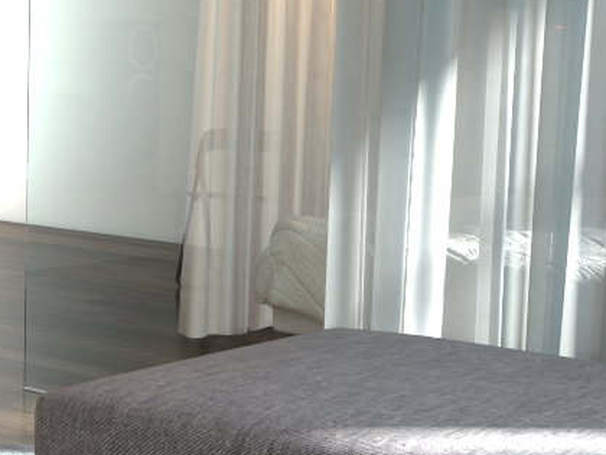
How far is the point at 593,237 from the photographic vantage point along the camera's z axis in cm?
290

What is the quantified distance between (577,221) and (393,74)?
0.62 metres

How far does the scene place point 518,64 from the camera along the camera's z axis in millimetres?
2986

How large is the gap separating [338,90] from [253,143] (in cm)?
31

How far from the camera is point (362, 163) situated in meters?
3.26

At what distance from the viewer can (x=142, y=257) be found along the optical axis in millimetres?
3740

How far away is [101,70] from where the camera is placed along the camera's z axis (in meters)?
3.79

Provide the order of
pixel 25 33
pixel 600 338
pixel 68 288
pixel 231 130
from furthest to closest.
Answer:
pixel 25 33
pixel 68 288
pixel 231 130
pixel 600 338

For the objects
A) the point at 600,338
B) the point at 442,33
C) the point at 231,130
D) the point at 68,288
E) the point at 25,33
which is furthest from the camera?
the point at 25,33

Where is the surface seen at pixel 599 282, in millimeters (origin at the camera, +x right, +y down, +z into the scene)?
(681, 126, 2898)

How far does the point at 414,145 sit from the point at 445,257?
0.29 metres

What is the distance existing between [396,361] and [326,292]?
861 millimetres

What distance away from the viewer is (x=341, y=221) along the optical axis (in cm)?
331

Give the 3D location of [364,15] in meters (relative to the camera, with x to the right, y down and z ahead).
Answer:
(0.16, -0.54, 3.23)

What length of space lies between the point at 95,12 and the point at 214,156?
0.61m

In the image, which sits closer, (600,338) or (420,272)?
(600,338)

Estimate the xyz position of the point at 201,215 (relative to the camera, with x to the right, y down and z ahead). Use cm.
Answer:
(-28, -3, 360)

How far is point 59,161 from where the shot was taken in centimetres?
392

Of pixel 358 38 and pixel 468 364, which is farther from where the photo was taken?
pixel 358 38

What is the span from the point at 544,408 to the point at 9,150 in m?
7.25

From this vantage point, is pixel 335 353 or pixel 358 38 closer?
pixel 335 353

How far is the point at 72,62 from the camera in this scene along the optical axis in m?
3.86

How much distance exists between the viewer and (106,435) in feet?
7.32
